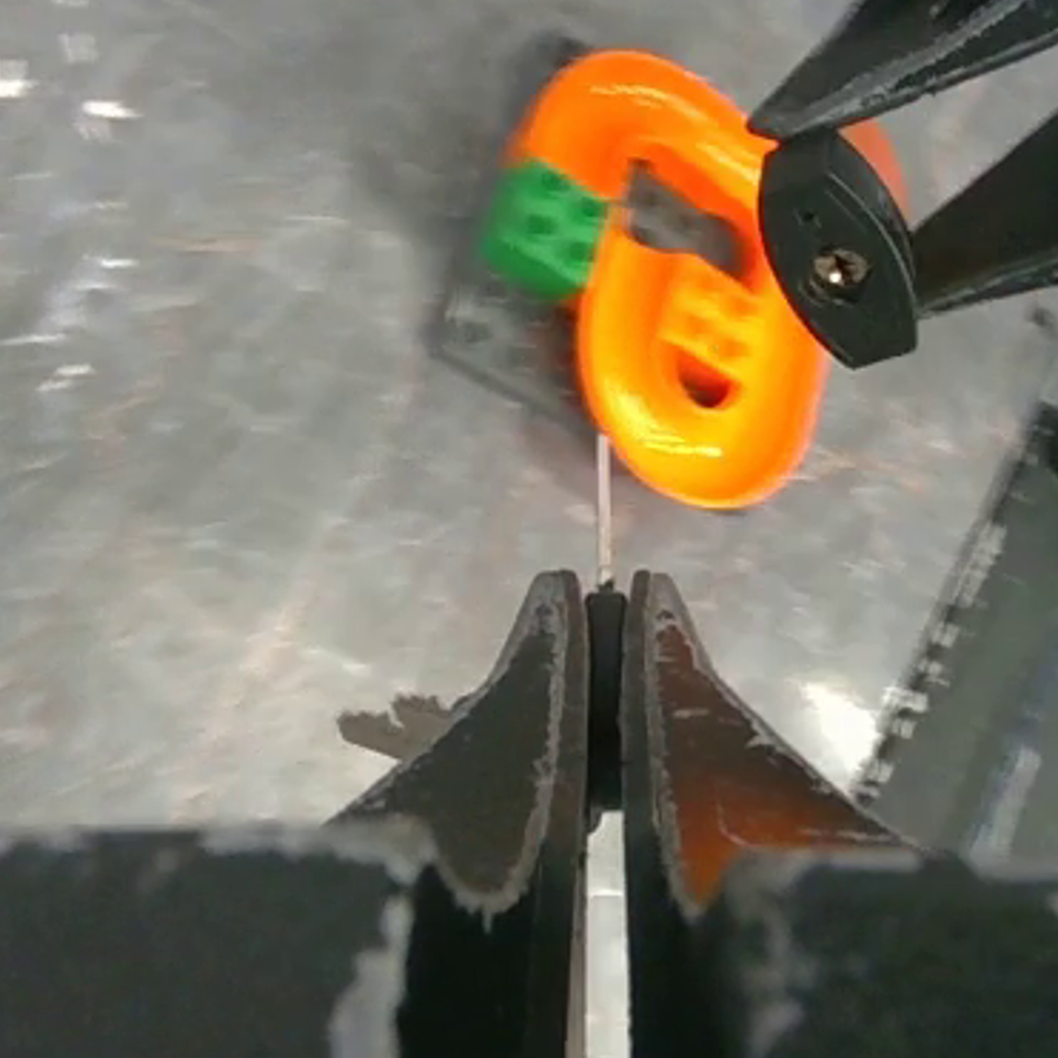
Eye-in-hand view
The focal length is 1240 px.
Question: Which side is the orange padlock on compared to the green brick seen at (540, 235) in the image, right or left?
Answer: right

Question: Looking at this image, is the green brick seen at (540, 235) too wide for a gripper whose fingers open to 1cm? (Y/N)
Answer: Y

